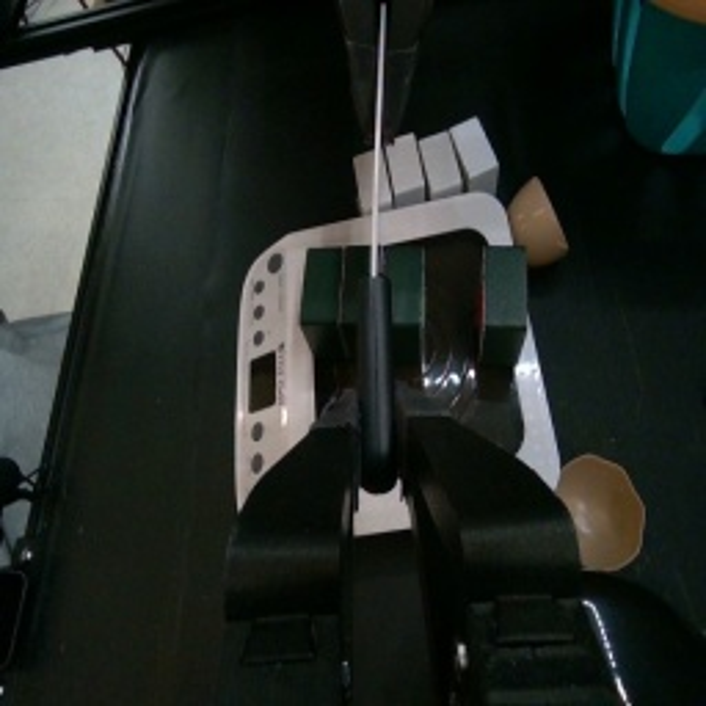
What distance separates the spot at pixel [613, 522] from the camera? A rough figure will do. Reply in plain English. Approximately 24 centimeters.
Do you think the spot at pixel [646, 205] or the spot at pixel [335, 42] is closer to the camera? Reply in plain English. The spot at pixel [646, 205], by the look of it.
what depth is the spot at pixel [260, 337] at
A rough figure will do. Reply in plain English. Somewhere near 30 centimeters.
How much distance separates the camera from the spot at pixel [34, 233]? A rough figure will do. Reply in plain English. Around 156 centimeters.
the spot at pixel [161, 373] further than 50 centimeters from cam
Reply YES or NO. NO
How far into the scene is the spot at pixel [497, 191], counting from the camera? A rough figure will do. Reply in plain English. It's 34 centimeters away.
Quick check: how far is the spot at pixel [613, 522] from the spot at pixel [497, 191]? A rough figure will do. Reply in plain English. Just about 20 centimeters.
